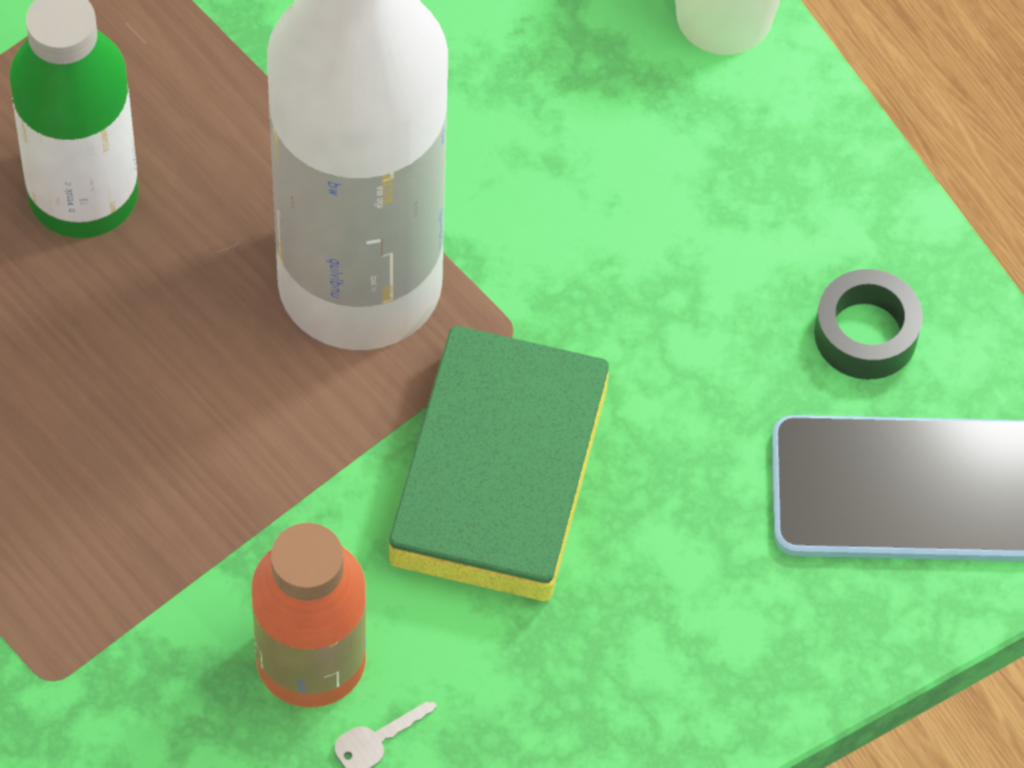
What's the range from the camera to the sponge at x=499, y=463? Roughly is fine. about 6 feet
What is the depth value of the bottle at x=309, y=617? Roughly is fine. about 5 feet
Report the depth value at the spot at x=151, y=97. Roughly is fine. about 6 feet
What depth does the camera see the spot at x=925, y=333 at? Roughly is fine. about 6 feet
